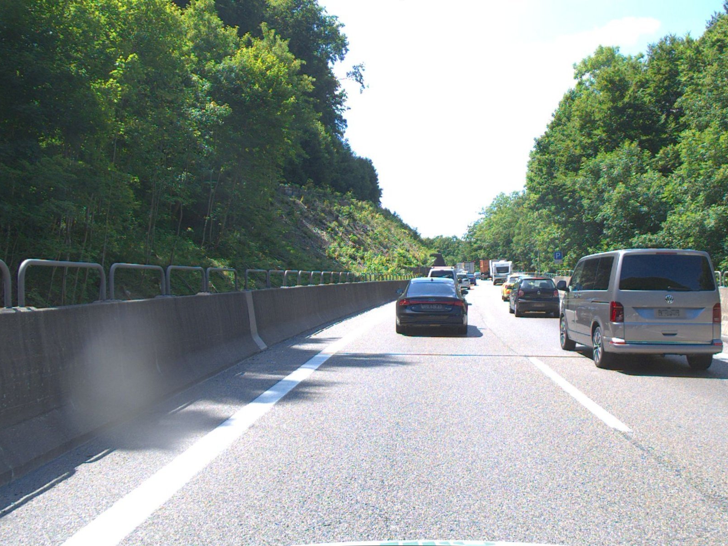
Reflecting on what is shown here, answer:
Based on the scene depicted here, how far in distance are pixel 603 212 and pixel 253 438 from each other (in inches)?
1839

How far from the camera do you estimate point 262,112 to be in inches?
2258

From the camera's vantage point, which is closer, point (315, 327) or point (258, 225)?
point (315, 327)

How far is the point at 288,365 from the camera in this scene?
40.9 feet

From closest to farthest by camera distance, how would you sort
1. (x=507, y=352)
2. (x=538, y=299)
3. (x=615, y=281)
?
(x=615, y=281), (x=507, y=352), (x=538, y=299)

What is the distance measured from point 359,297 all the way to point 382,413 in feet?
76.9

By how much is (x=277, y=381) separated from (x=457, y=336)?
842 cm

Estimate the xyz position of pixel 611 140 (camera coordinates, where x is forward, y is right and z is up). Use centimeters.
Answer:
(5628, 1928, 983)

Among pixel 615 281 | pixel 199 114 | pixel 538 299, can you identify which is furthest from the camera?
pixel 199 114

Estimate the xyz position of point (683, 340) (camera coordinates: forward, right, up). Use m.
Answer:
(11.05, 4.89, -0.99)

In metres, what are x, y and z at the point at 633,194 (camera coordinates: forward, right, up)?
(51.32, 19.14, 5.31)

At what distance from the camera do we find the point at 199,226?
203ft

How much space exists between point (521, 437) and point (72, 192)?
26.6 meters

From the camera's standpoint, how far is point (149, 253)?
158 feet

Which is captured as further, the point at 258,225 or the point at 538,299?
the point at 258,225

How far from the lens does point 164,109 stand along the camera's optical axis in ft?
155

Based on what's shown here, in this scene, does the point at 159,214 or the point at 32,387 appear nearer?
the point at 32,387

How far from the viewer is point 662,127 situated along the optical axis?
55.3m

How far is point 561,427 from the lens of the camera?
7.42 meters

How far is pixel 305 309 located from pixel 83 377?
13232 millimetres

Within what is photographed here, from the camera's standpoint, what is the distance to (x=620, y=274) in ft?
37.1

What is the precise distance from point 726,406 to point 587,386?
193 cm

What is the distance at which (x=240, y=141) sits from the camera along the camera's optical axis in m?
57.9
